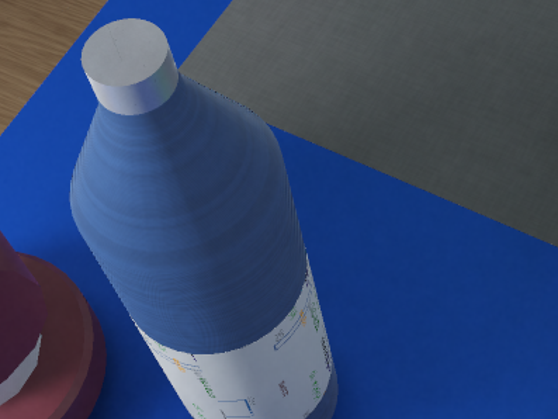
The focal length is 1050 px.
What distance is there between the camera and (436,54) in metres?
0.749

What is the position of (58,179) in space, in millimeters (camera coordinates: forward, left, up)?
(737, 149, 20)

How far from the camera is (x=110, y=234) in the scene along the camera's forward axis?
0.413 metres

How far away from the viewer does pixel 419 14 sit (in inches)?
30.32

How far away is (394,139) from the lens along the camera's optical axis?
2.345 ft

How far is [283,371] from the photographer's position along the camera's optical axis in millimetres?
517

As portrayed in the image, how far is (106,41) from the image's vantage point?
374 millimetres

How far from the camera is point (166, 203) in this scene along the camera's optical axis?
0.397 meters

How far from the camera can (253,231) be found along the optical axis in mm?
416

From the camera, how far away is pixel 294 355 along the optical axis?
1.687 feet
